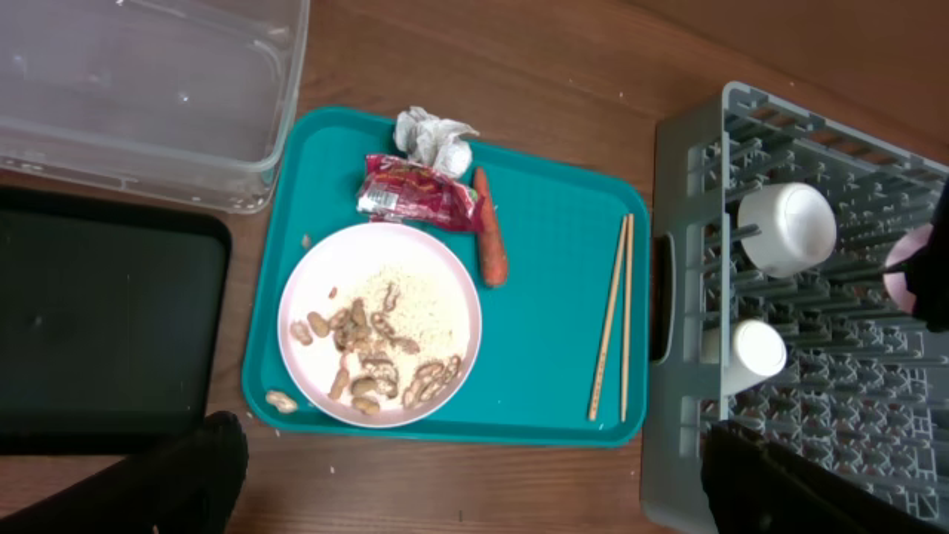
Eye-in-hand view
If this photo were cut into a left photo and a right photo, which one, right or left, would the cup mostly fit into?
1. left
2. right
2. right
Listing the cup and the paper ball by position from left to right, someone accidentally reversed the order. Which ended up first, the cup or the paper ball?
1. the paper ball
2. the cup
2. the cup
